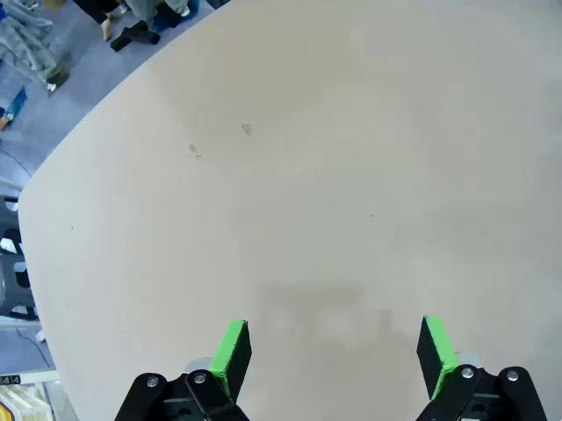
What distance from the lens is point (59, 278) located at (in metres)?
0.322

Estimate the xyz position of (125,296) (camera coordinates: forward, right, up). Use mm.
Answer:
(286, -155, -82)

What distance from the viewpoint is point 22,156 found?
182.8 cm

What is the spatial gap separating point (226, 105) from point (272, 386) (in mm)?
258

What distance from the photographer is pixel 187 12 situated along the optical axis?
1.578 metres

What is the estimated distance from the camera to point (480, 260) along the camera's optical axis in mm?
207

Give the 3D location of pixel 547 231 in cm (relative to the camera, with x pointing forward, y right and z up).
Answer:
(19.2, 21.8, -1.3)

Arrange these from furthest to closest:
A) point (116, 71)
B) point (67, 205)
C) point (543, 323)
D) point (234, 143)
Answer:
point (116, 71) → point (67, 205) → point (234, 143) → point (543, 323)

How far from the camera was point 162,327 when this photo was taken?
0.878ft

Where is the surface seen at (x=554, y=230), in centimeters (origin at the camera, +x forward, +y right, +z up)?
(19.0, 22.6, -1.3)

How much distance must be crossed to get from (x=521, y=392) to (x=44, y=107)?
2.737 m

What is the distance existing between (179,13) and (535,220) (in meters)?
2.005

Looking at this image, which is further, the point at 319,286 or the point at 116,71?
the point at 116,71

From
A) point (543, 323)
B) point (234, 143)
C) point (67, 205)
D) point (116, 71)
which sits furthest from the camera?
point (116, 71)

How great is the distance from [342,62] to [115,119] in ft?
0.890

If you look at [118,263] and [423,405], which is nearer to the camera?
[423,405]

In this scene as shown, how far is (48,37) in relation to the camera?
2.177m

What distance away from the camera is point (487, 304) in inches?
7.80

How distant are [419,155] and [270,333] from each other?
0.185 m

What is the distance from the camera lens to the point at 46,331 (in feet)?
1.034

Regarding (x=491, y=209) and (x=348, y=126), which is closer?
(x=491, y=209)

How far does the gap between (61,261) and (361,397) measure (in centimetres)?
36.0

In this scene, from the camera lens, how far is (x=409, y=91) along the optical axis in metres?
0.248
